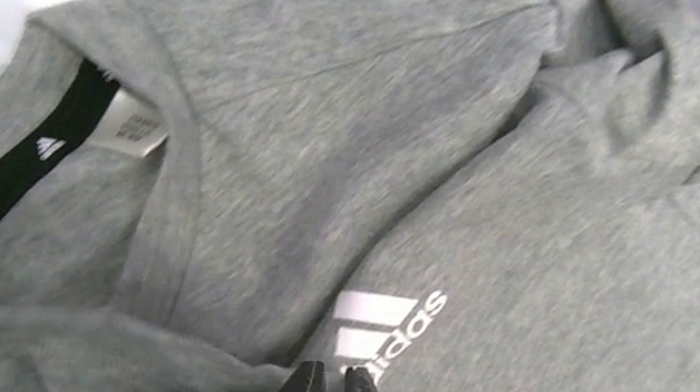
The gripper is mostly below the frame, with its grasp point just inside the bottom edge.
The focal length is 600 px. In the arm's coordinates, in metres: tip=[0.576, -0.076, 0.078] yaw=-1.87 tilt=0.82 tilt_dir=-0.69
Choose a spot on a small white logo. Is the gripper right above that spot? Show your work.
Small white logo: pixel (368, 349)
Going straight down, the gripper lands at: (276, 335)
Offset right in the image ≈ 0.029 m
Offset up in the image ≈ -0.005 m
Image right, in the arm's axes = (cos(yaw), sin(yaw)) = (cos(-1.87), sin(-1.87)) = (-0.295, -0.956)
Image up, in the arm's axes = (-sin(yaw), cos(yaw)) = (0.956, -0.295)
Move = offset right * image right + offset up * image up = 0.029 * (-0.295, -0.956) + (-0.005) * (0.956, -0.295) = (-0.013, -0.026) m
Goal = tip + move = (0.576, -0.076) + (-0.013, -0.026) = (0.563, -0.102) m
Distance to move = sqrt((-0.013)^2 + (-0.026)^2) = 0.029 m
Lined up (within 0.02 m)? 0.029 >= 0.02, so no
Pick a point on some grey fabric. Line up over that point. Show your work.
Grey fabric: pixel (478, 118)
Going straight down, the gripper lands at: (276, 335)
Offset right in the image ≈ 0.059 m
Offset up in the image ≈ 0.070 m
Image right, in the arm's axes = (cos(yaw), sin(yaw)) = (cos(-1.87), sin(-1.87)) = (-0.295, -0.956)
Image up, in the arm's axes = (-sin(yaw), cos(yaw)) = (0.956, -0.295)
Move = offset right * image right + offset up * image up = 0.059 * (-0.295, -0.956) + 0.070 * (0.956, -0.295) = (0.050, -0.077) m
Goal = tip + move = (0.576, -0.076) + (0.050, -0.077) = (0.626, -0.153) m
Distance to move = sqrt(0.050^2 + (-0.077)^2) = 0.092 m
Lined up before moving (within 0.02 m)? 0.092 >= 0.02, so no
